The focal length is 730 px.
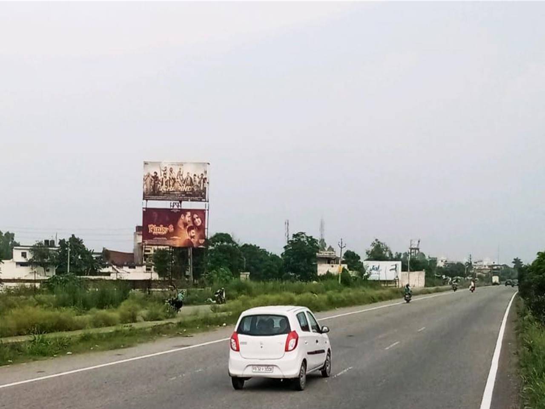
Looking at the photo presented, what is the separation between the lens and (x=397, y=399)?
12836 mm

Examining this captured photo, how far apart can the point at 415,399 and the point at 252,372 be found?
118 inches

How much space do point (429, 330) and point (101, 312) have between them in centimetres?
1387

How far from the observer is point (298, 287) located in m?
58.2

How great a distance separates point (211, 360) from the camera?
19234 millimetres

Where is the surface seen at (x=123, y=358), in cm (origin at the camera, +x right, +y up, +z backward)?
(-400, -415, -1961)

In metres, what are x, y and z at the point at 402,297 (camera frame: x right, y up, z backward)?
(13.88, -9.96, -78.06)

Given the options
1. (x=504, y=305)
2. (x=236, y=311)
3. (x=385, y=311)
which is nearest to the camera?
(x=236, y=311)

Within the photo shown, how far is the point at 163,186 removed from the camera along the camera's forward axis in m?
66.1

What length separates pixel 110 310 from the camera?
33375mm

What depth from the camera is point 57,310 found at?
29.7 m

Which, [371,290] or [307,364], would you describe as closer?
[307,364]

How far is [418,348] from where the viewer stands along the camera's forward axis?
75.2ft

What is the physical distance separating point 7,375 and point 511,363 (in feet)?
41.3

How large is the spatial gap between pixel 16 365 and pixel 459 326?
21320 mm

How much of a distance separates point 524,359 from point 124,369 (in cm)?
988

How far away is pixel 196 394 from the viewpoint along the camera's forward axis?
13.2 metres

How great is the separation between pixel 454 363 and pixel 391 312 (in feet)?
91.0

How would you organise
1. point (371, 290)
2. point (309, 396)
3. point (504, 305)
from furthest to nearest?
point (371, 290), point (504, 305), point (309, 396)

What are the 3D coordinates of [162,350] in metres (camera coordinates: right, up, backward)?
(-3.32, -4.40, -21.94)

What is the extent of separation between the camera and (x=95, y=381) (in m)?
14.8

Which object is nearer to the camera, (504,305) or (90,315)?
(90,315)

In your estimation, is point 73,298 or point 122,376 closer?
point 122,376
